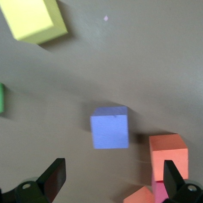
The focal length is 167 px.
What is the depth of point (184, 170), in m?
0.293
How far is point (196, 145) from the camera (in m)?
0.345
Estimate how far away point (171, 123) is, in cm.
33.5
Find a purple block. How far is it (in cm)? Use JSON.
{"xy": [110, 127], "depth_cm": 27.8}
